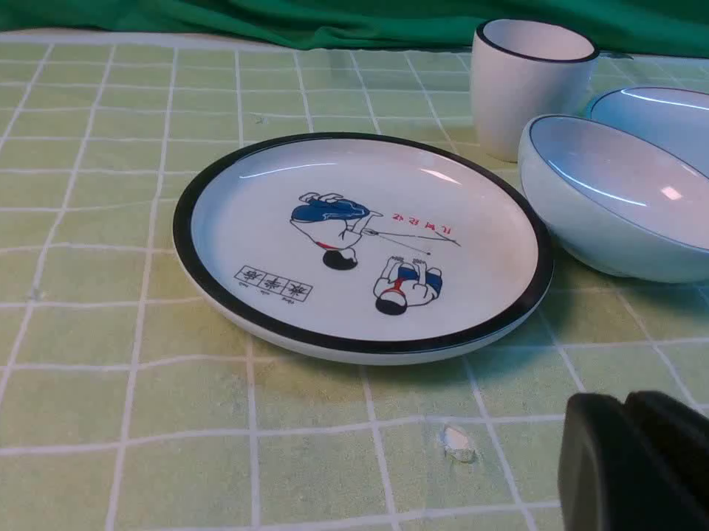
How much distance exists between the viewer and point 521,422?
0.285 metres

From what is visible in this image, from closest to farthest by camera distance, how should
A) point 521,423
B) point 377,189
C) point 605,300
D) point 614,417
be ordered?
point 614,417 → point 521,423 → point 605,300 → point 377,189

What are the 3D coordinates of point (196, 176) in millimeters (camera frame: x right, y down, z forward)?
(-89, -50, 378)

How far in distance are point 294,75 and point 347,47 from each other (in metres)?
0.082

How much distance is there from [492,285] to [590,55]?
17.8cm

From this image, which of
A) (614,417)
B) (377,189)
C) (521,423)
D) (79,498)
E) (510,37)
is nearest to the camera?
(614,417)

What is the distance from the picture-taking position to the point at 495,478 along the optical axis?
0.261 meters

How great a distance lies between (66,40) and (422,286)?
0.415 meters

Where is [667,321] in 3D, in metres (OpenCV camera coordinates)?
(0.162, 0.029, 0.344)

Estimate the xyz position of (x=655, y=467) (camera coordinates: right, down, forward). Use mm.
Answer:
(42, 28, 92)

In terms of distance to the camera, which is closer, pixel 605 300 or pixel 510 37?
pixel 605 300

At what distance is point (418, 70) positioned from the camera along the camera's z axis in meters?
0.588

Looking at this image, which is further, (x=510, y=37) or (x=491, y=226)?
(x=510, y=37)

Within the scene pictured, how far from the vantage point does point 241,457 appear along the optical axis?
0.261 m

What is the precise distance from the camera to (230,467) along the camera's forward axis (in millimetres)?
257

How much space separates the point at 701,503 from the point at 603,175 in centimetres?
34.9

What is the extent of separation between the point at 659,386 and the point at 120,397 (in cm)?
23.9

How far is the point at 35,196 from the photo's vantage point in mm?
387

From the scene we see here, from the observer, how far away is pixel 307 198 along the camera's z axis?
39.2 centimetres

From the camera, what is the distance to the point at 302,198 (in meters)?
0.391

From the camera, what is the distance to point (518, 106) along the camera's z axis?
42.7 cm

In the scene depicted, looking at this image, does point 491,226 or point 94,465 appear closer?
point 94,465

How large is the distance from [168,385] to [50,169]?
0.643 feet
